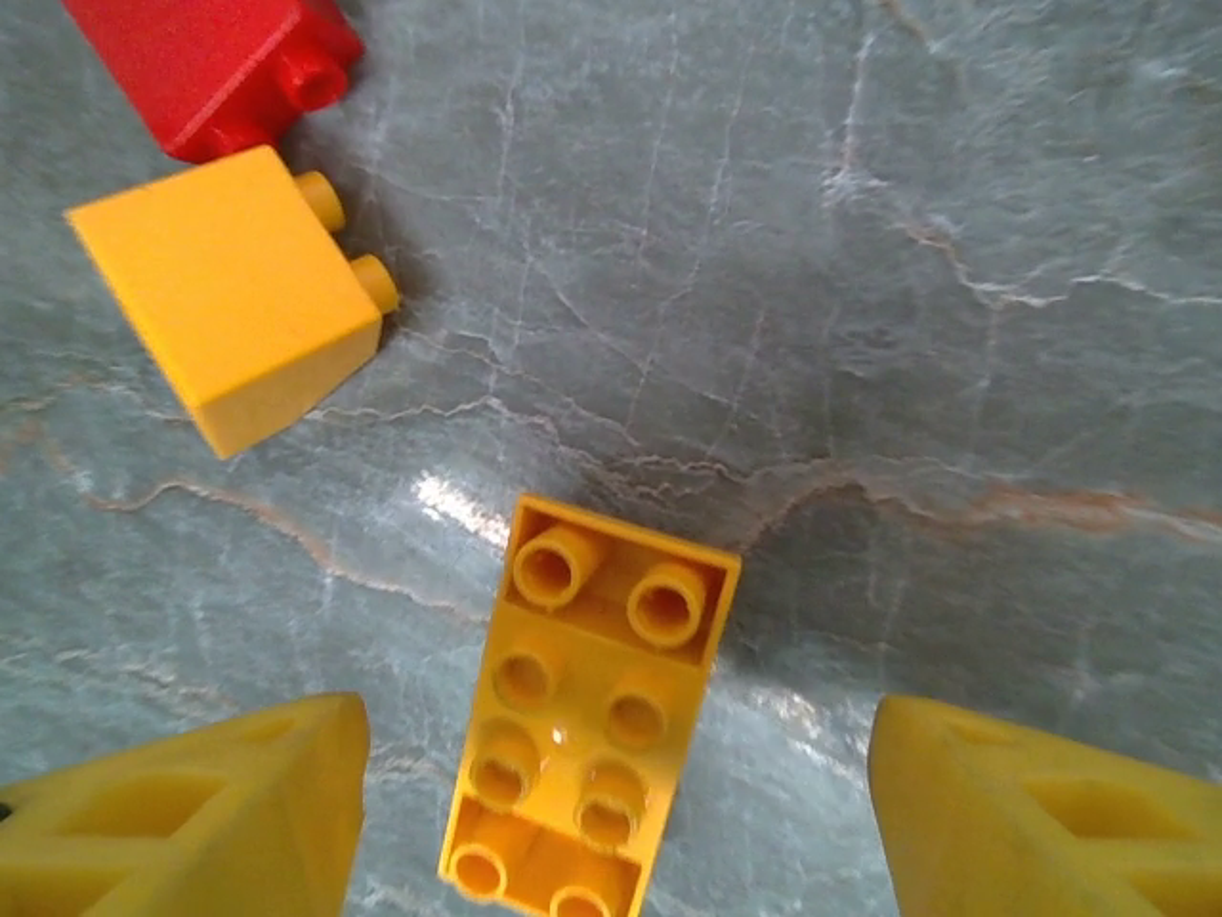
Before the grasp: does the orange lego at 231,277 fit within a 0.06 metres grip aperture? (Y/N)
Y.

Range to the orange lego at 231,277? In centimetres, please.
Seen from the camera, the orange lego at 231,277 lies at a depth of 10.4 centimetres.

